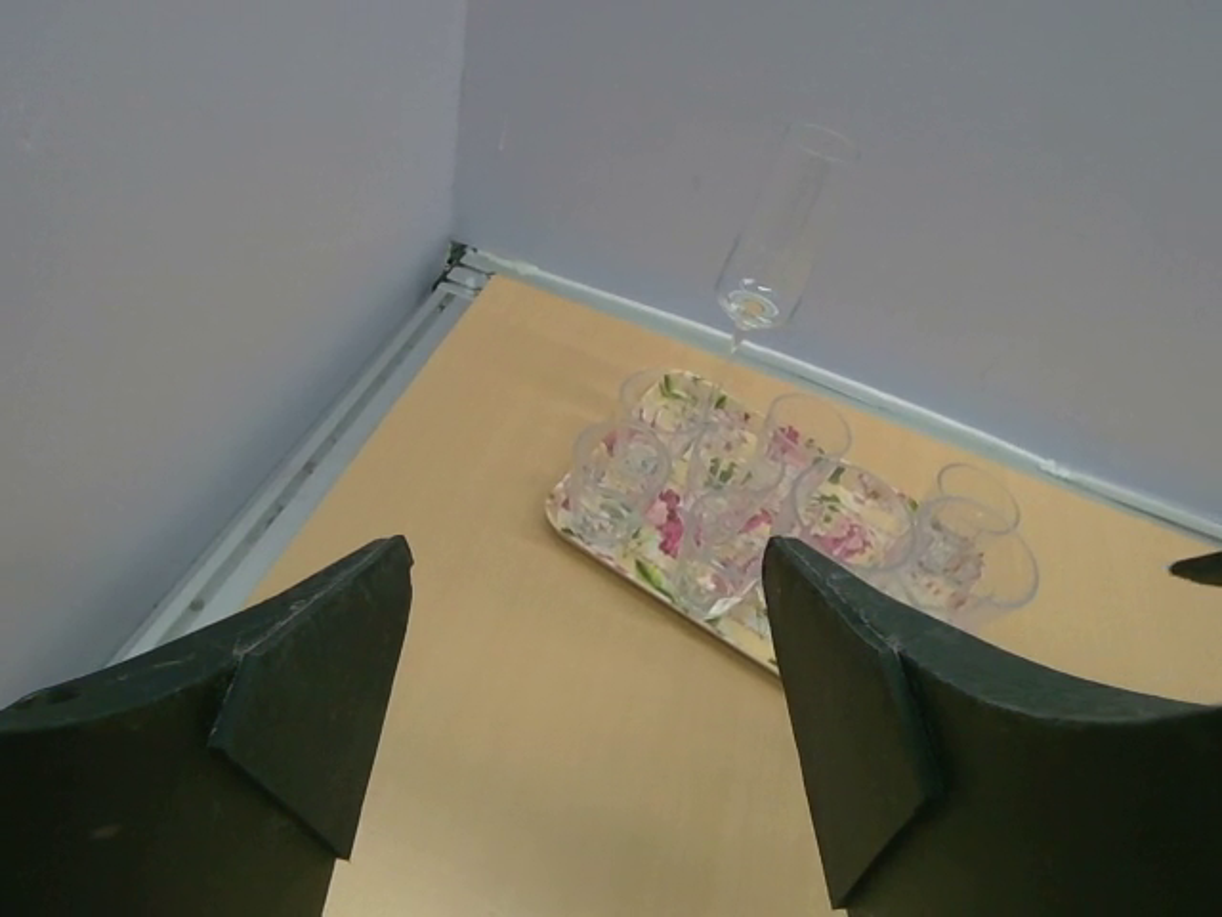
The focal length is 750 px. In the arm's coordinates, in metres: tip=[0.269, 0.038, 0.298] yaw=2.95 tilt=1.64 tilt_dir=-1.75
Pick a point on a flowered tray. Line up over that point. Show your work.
Flowered tray: pixel (642, 562)
Where the gripper would land: (470, 906)
Offset right in the picture ≈ 0.089 m
Offset up in the picture ≈ 0.212 m
Picture right, in the arm's axes = (cos(yaw), sin(yaw)) = (cos(2.95), sin(2.95)) = (-0.982, 0.190)
Picture up, in the arm's axes = (-sin(yaw), cos(yaw)) = (-0.190, -0.982)
Move = offset right × picture right + offset up × picture up = 0.089 × (-0.982, 0.190) + 0.212 × (-0.190, -0.982) = (-0.128, -0.191) m
Target = tip + move = (0.269, 0.038) + (-0.128, -0.191) = (0.141, -0.153) m
Distance to move = √((-0.128)² + (-0.191)²) = 0.230 m
Lined up to begin with (within 0.02 m)? 0.230 ≥ 0.02, so no
